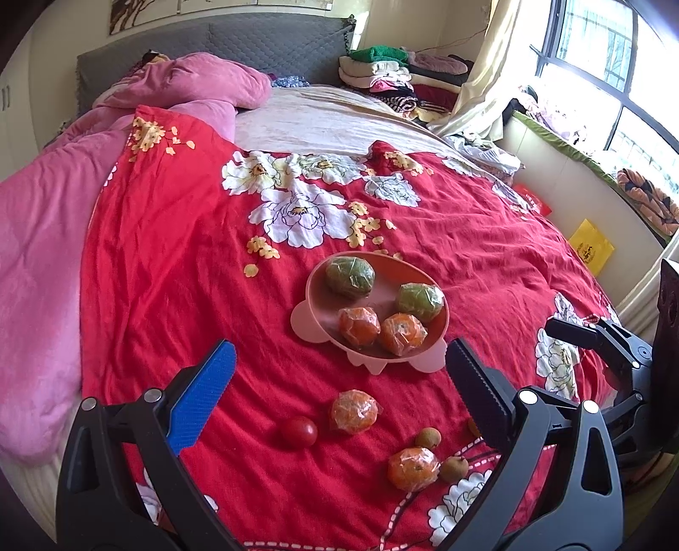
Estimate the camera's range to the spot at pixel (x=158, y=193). 25.3 centimetres.
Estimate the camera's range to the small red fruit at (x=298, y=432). 17.2 centimetres.
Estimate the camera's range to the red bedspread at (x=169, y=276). 26.3 centimetres.
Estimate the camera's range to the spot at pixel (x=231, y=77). 62.9 centimetres.
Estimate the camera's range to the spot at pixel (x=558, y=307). 29.8 centimetres.
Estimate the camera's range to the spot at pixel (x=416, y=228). 37.1 centimetres.
